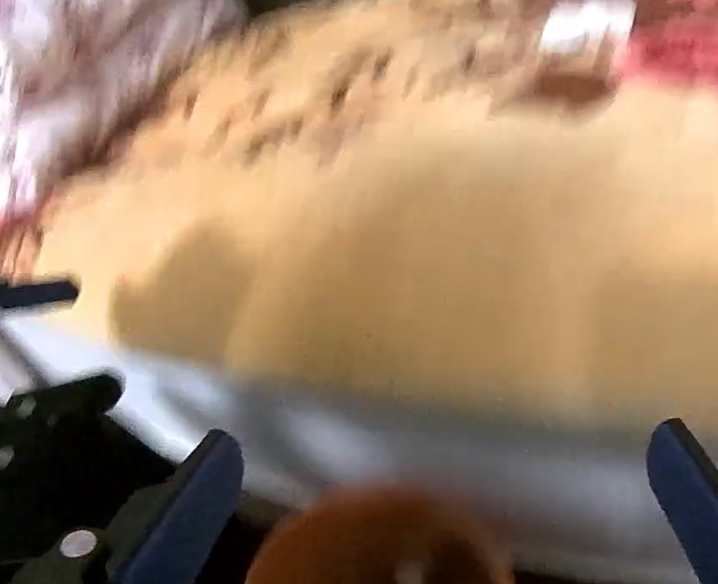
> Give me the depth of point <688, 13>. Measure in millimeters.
approx. 426 millimeters
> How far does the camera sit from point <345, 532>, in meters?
approx. 0.478 meters
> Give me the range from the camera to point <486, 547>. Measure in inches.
approx. 14.4 inches
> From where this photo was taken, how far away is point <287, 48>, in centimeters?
approx. 67.5 centimeters
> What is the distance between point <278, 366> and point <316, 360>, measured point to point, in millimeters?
approx. 28 millimeters
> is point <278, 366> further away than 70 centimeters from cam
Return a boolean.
false
